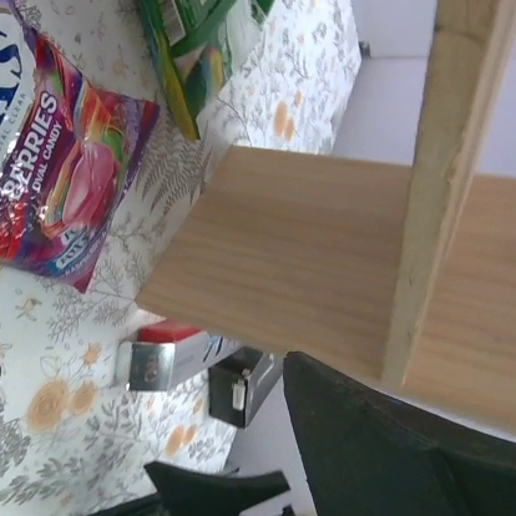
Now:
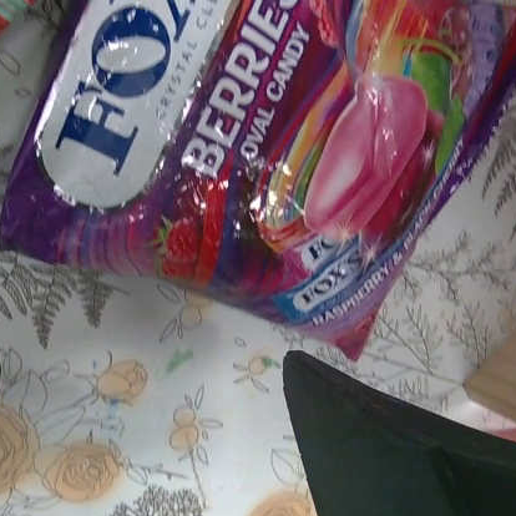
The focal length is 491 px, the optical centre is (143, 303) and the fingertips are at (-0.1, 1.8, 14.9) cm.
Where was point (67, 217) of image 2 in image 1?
out of view
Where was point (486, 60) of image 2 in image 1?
[135, 131]
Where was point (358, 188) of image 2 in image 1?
[86, 201]
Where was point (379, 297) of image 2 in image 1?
[96, 256]
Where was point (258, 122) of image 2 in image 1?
[40, 171]
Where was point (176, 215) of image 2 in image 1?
out of view
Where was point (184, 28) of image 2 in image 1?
[2, 122]
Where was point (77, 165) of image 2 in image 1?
out of view
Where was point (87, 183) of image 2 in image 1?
out of view
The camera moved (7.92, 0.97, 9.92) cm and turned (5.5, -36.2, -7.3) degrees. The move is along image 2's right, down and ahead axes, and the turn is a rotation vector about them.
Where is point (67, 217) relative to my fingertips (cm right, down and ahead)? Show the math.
Match in image 1: out of view, so can't triangulate
Depth ≈ 13.8 cm
Right of the camera = (x - centre x) · depth / focal length = (67 - 143) · 13.8 / 491 = -2.1 cm
Down from the camera = (y - centre y) · depth / focal length = (217 - 303) · 13.8 / 491 = -2.4 cm
From the fingertips = (right, down, depth) - fingertips = (-2.1, -2.4, 13.8) - (-0.1, 1.8, 14.9) = (-2.0, -4.2, -1.1) cm
If I closed now, would that point be between the fingertips? no
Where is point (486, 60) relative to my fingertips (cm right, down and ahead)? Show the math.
Match in image 1: (135, 131)
Lens distortion: small
Corrected for the turn = (135, 131) rotated by (-5.5, 36.2, 7.3) degrees = (510, 173)
Shift in y = 173 - 60 = 113 px
Pixels from centre = 173 - 303 = -130 px
Depth = (focal length · move down - pixels from centre · move ahead) / shift = (491 · 0.97 - (-130) · 9.92) / 113 = (476.27 - (-1289.6)) / 113 = 1765.87 / 113 = 15.6 cm
Right of the camera ≈ 11.1 cm
Down from the camera ≈ -7.8 cm
From the fingertips = (right, down, depth) - fingertips = (11.1, -7.8, 15.6) - (-0.1, 1.8, 14.9) = (11.2, -9.6, 0.7) cm
If I closed now, would that point be between the fingertips? no
